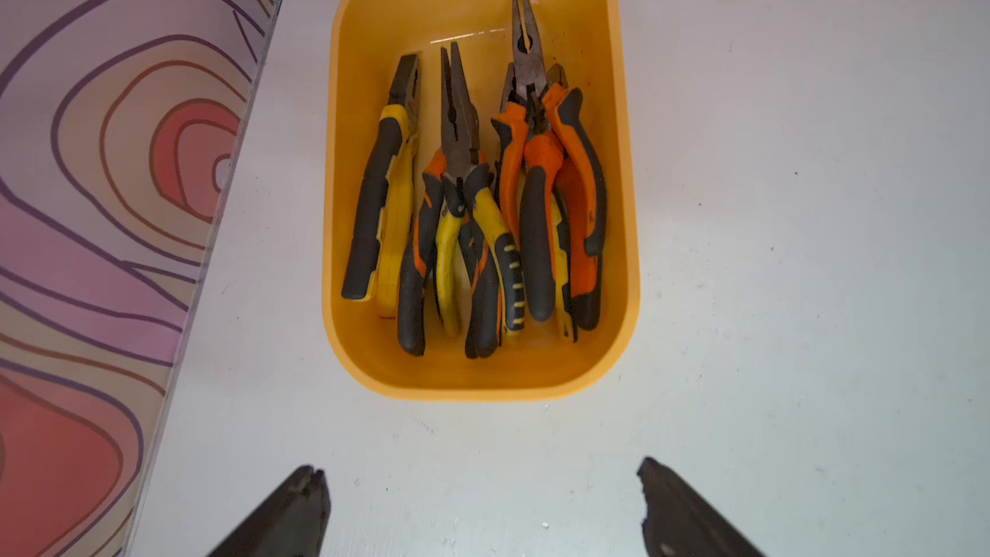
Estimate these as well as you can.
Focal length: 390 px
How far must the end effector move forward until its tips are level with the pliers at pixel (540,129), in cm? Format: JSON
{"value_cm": 17.9}
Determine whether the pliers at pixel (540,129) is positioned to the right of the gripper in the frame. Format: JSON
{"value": true}
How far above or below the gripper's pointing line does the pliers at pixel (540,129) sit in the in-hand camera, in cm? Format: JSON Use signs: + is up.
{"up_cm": 5.4}
